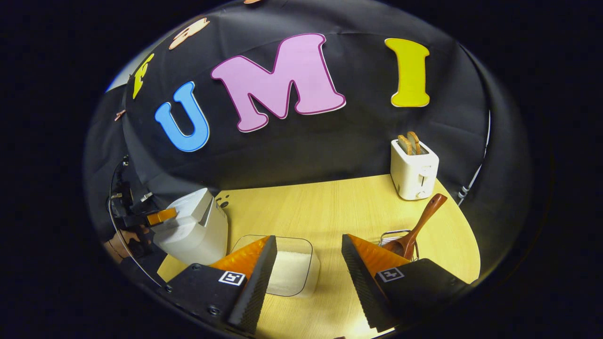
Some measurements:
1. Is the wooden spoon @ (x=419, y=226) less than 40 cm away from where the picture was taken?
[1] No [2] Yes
2
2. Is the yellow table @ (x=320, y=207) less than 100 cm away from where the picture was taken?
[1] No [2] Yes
2
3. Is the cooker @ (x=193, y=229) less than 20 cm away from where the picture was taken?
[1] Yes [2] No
2
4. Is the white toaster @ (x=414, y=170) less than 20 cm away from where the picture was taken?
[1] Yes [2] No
2
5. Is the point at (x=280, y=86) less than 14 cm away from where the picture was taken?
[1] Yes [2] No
2
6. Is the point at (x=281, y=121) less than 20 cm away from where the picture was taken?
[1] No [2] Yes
1
